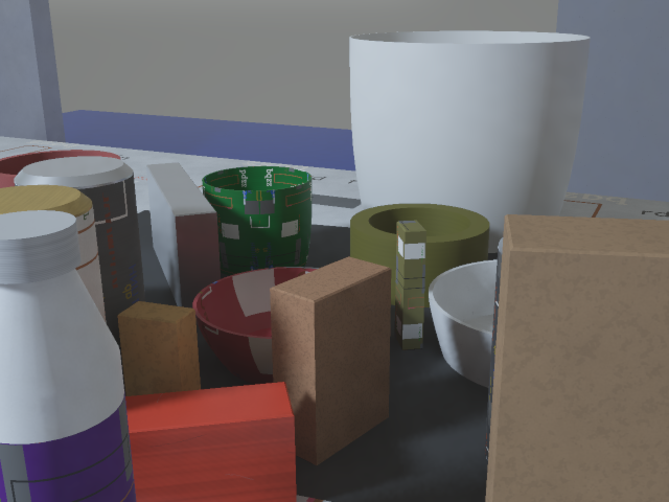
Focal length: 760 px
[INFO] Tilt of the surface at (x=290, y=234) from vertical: 4 degrees
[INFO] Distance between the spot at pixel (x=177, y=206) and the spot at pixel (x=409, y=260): 6.6 inches
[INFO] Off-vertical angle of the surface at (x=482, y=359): 15 degrees
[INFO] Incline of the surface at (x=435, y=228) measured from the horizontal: 90 degrees
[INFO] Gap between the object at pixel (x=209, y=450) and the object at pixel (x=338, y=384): 0.4 inches
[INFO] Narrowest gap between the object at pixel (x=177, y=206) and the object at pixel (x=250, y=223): 0.3 inches
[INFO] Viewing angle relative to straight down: 71 degrees
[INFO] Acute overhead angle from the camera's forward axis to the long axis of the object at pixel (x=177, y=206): 19 degrees
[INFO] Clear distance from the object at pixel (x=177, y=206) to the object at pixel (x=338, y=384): 5.8 inches
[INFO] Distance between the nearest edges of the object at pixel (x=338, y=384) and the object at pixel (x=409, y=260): 2.7 inches
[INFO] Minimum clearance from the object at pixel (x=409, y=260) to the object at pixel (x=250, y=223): 5.2 inches
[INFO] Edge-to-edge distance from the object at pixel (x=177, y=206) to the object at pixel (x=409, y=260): 4.8 inches
